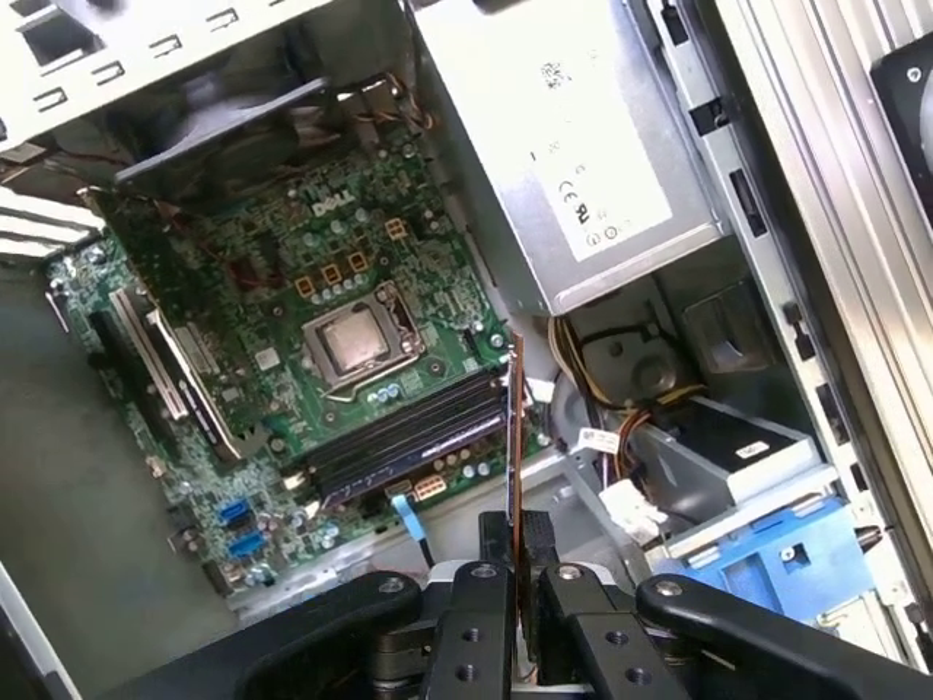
How far should the jaws open to grab the processor socket? Tell me briefly. Answer: 6.9cm, roughly.
What's the z-distance of the motherboard from the camera? Tell me briefly. Answer: Roughly 36.9cm from the viewpoint.
Estimate how far from the lens the processor socket is. Tell me briefly. Answer: Roughly 36.5cm from the viewpoint.
